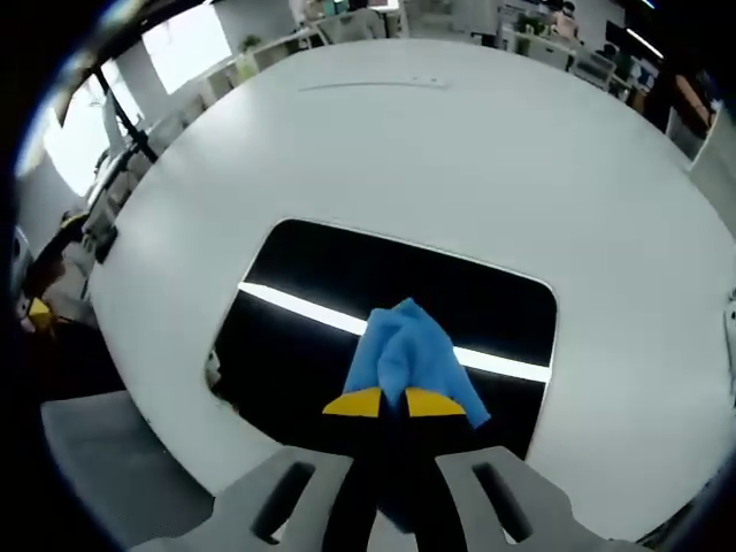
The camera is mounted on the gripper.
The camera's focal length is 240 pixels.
- Tell me which of the spot at (223, 246) and the cleaning cloth @ (403, 351) is more distant from the lens.
= spot at (223, 246)
- Range to the spot at (416, 361)? Use centimetres. Just the number.
= 11.5
- How much deeper does the spot at (386, 190) sit in the image than the spot at (378, 344)? Use centimetres. Just the number.
= 7.4
